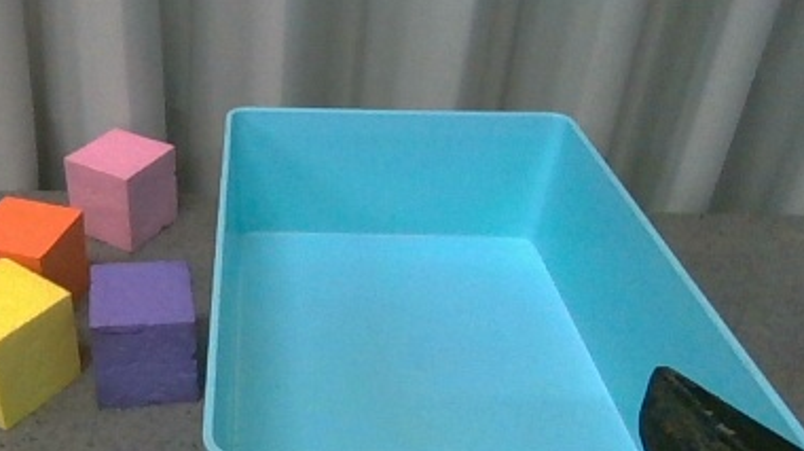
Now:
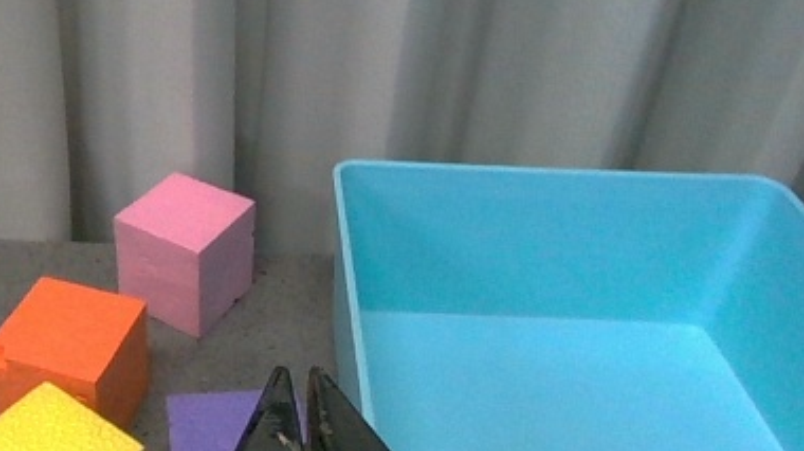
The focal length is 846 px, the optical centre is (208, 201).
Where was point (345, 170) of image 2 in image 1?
[236, 114]
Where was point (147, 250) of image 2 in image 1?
[89, 183]
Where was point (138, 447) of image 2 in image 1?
[66, 293]
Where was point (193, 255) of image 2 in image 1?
[122, 182]
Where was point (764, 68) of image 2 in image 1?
[582, 39]
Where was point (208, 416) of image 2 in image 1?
[120, 277]
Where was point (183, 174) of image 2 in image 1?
[121, 129]
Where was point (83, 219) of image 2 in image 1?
[48, 175]
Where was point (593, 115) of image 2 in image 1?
[446, 78]
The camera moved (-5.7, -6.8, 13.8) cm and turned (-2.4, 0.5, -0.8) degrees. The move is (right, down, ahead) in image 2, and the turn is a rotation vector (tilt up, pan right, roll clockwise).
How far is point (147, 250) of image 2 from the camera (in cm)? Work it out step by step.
Same point in image 1: (89, 183)
Lens distortion: small
Corrected for the turn = (89, 183) rotated by (2.4, -0.5, 0.8) degrees = (82, 146)
Disparity in y = 146 - 250 = -104 px
Pixels from centre = 146 - 201 = -55 px
Depth = (focal length * move down - pixels from centre * move ahead) / disparity = (846 * (-6.8) - (-55) * 13.8) / (-104) = (-5752.8 - (-759)) / (-104) = -4993.8 / (-104) = 48.0 cm
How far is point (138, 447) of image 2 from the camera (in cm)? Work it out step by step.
Same point in image 1: (66, 293)
Lens distortion: small
Corrected for the turn = (66, 293) rotated by (2.4, -0.5, 0.8) degrees = (58, 255)
Disparity in y = 255 - 447 = -192 px
Pixels from centre = 255 - 201 = 54 px
Depth = (focal length * move down - pixels from centre * move ahead) / disparity = (846 * (-6.8) - 54 * 13.8) / (-192) = (-5752.8 - 745.2) / (-192) = -6498 / (-192) = 33.8 cm
